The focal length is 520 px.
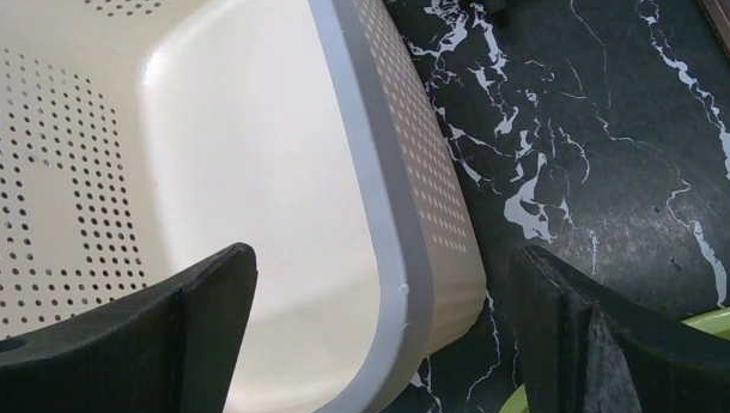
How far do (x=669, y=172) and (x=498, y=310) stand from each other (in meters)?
0.136

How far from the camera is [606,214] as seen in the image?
31.2 centimetres

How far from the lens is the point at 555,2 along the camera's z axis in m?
0.343

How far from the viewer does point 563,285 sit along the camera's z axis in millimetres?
103

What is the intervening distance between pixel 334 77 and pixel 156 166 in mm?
334

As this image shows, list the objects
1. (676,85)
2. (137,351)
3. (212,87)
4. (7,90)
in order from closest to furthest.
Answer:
1. (137,351)
2. (676,85)
3. (7,90)
4. (212,87)

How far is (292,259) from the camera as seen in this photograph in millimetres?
400

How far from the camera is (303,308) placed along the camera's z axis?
1.284 ft

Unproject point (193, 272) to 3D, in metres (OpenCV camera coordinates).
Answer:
(-0.038, 0.015, 0.120)

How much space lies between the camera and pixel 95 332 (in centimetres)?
8.5

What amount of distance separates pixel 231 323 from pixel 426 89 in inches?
11.10

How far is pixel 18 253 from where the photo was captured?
336 mm

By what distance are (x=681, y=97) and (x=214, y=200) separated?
0.350 m

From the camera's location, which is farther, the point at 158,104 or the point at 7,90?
the point at 158,104

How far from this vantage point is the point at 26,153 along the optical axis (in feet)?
1.213

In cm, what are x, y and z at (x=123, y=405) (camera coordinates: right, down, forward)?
(-3.6, 3.0, 8.1)

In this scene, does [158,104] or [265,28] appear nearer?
[265,28]

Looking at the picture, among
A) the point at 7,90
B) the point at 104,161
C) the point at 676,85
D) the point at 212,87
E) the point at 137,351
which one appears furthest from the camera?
the point at 212,87

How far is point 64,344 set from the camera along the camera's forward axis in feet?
0.258

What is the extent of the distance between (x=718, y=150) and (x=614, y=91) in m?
0.071

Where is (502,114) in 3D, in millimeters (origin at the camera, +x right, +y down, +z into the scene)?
(95, -63, 349)

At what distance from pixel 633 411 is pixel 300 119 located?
368 millimetres

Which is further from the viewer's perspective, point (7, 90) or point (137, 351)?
point (7, 90)
